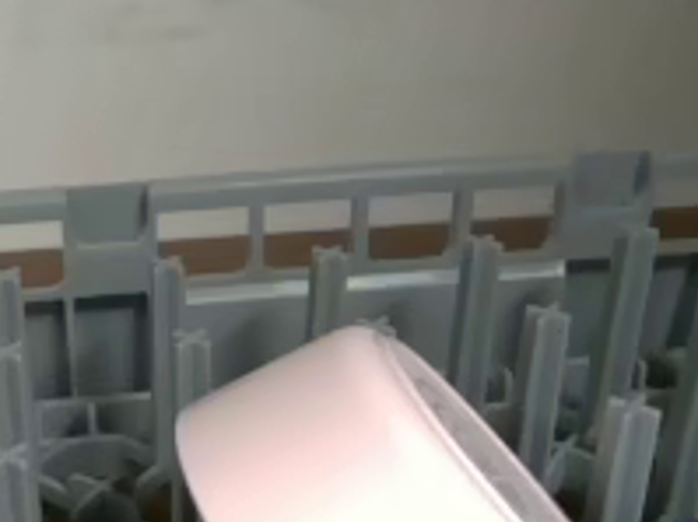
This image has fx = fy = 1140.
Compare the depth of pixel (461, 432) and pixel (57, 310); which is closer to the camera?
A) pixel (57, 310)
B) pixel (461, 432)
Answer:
B
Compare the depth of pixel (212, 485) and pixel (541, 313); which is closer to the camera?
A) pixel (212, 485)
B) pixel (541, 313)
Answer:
A
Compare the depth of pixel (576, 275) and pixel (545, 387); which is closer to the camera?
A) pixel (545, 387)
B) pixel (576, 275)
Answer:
A
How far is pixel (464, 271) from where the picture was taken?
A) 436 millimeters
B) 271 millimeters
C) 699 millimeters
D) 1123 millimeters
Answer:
A
